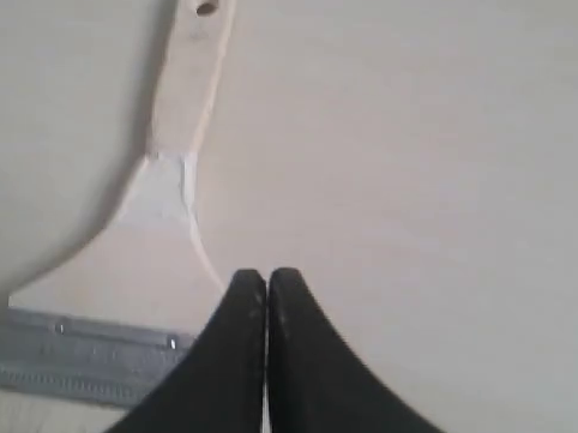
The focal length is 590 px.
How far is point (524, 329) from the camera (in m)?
0.218
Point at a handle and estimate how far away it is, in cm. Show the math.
Position in the image: (190, 74)
Edge pixels: (166, 55), (220, 67)
Apparent size = sqrt((220 - 166)^2 + (67 - 55)^2) = 55 px
Real size ≈ 2.5 cm
Depth = focal length * real size / apparent size = 590 * 2.5 / 55 = 26.8 cm
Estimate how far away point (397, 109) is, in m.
0.255
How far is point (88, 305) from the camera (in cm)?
22.6
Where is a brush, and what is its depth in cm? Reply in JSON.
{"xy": [144, 274], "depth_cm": 23.0}
